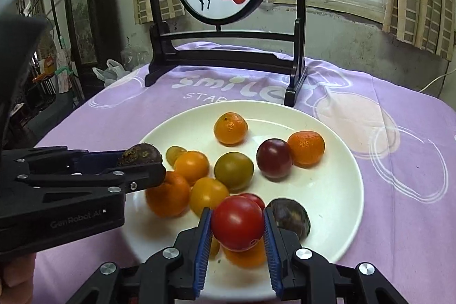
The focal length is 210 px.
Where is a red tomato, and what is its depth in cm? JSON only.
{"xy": [237, 220], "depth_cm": 10.2}
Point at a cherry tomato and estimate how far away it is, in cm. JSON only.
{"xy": [273, 158], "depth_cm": 20.8}
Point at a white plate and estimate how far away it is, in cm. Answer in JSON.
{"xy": [331, 192], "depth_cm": 20.7}
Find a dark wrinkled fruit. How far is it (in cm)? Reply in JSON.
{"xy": [291, 217], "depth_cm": 16.2}
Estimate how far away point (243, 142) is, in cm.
27.4
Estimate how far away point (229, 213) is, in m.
0.104
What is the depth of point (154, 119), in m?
0.335
